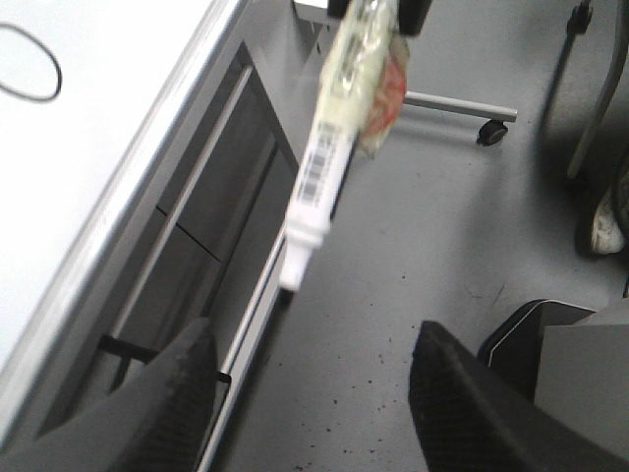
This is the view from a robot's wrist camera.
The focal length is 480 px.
Estimate the distance between the camera and the surface at (601, 176). A rough figure will do.
1087 millimetres

i need the depth for the surface at (540, 22)
A rough figure will do.
1288 millimetres

distance from the surface at (331, 379) to the surface at (121, 230)? A rough figure will do.
787 millimetres

How far off is the surface at (291, 402) from whoever took this picture? A rough figure will do.
1021 millimetres

Compare the depth of the surface at (331, 379) and the surface at (121, 230); which is closer to the camera?
the surface at (121, 230)

For the surface at (602, 172) and the surface at (132, 266), which is farther from the camera?
the surface at (602, 172)

